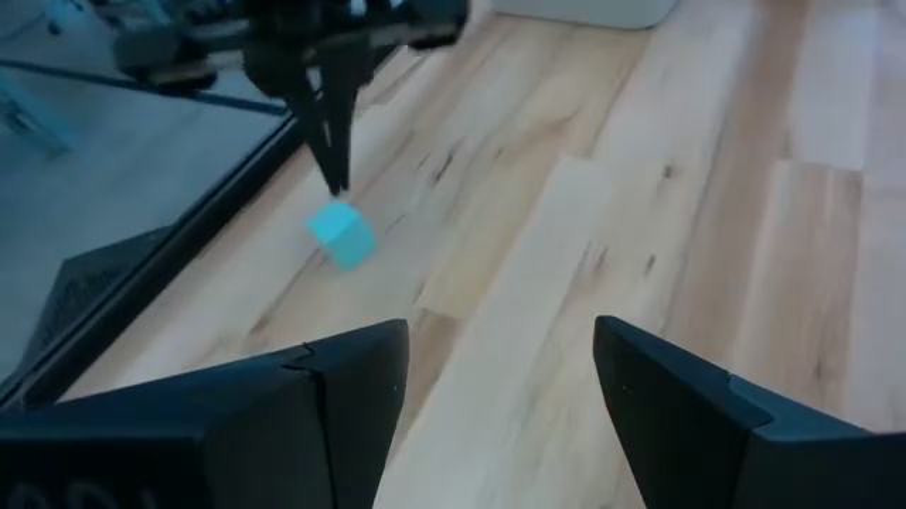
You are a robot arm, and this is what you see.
is the turquoise block at (x=337, y=225) over 10 mm wide
Answer: yes
